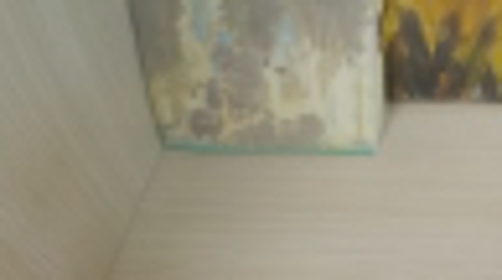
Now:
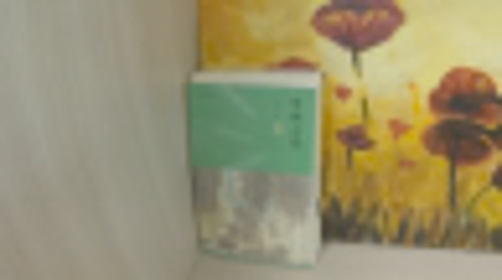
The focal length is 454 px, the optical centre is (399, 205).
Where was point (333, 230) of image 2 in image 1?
[408, 80]
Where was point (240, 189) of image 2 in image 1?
[220, 10]
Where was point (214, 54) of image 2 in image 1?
out of view
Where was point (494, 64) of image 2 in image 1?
out of view
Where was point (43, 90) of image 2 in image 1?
out of view
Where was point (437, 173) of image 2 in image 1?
out of view
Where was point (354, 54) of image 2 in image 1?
out of view
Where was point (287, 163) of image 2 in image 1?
out of view
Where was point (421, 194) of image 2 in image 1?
out of view
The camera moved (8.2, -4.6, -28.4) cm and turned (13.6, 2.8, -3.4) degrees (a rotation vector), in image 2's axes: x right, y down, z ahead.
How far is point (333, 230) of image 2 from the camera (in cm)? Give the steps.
Match in image 1: (408, 80)
Lens distortion: small
With the camera's turn undone = (408, 80) rotated by (-13.6, -2.8, 3.4) degrees = (390, 191)
Disparity in x = 390 - 333 = 57 px
Pixels from centre = 390 - 399 = -9 px
Depth = (focal length × move right - pixels from centre × move ahead) / disparity = (454 × 8.2 - (-9) × (-28.4)) / 57 = (3722.8 - 255.6) / 57 = 3467.2 / 57 = 60.8 cm
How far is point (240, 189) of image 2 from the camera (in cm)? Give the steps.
Match in image 1: (220, 10)
Lens distortion: too large to triangulate
Depth ≈ 54.6 cm
